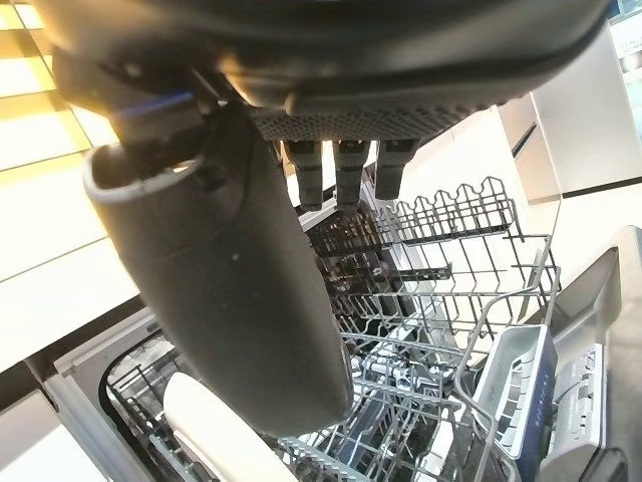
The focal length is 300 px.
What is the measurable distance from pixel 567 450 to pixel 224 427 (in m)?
0.25

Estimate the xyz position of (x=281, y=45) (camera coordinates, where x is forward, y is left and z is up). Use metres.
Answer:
(0.045, 0.005, 0.030)

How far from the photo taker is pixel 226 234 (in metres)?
0.05

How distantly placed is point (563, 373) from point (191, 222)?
0.36 metres

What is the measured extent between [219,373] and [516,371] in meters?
0.34

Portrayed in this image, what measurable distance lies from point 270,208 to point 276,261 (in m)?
0.01

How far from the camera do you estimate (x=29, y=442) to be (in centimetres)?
22.5

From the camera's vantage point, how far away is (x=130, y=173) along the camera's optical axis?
5.0 cm

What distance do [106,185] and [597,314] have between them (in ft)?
1.67

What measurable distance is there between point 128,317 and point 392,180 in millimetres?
290

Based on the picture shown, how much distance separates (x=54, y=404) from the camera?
252 millimetres

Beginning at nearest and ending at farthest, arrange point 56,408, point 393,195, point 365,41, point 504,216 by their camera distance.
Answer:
point 365,41
point 393,195
point 56,408
point 504,216

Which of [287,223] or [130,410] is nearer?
[287,223]

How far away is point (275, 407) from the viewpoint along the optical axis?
78 millimetres

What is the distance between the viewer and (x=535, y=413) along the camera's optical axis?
0.26m

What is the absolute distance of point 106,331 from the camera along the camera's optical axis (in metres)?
0.29

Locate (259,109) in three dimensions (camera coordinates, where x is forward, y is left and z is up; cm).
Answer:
(6.9, 1.3, 3.2)

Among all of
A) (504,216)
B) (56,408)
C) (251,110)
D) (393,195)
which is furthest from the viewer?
(504,216)

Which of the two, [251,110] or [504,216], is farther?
[504,216]

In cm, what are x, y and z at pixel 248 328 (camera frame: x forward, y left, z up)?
(6.5, 1.5, -1.7)

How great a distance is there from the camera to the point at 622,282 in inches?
11.17

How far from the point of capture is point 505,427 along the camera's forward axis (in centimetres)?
26.7

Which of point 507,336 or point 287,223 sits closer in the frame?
point 287,223
